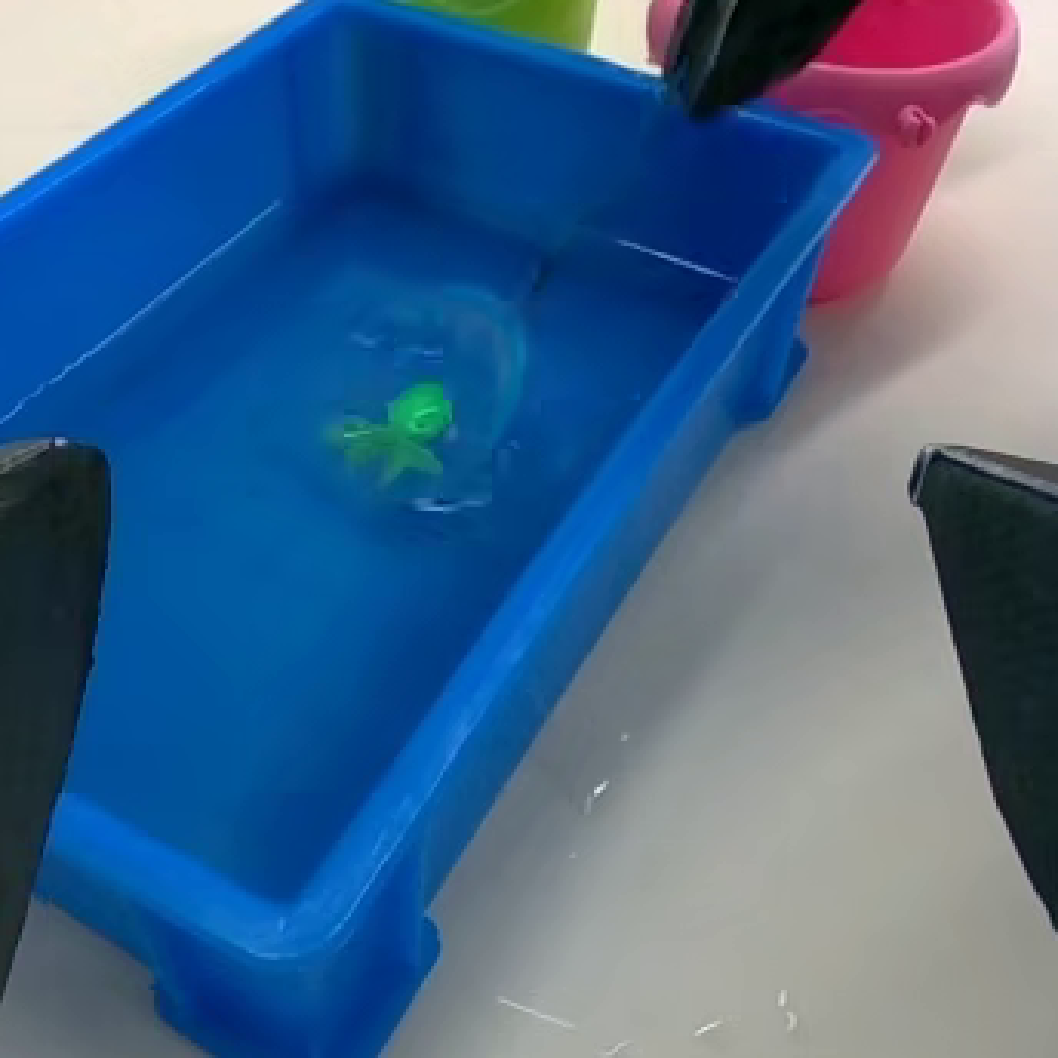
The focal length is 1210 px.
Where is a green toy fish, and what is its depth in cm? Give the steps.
Pixel: (419, 410)
Edge pixels: (350, 465), (452, 416)
Apparent size = sqrt((452 - 350)^2 + (465 - 416)^2) = 113 px
Real size ≈ 3.0 cm
Depth = focal length * real size / apparent size = 1210 * 3.0 / 113 = 32.1 cm
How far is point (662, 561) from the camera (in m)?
0.29
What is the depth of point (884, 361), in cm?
35.4
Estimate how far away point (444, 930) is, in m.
0.23
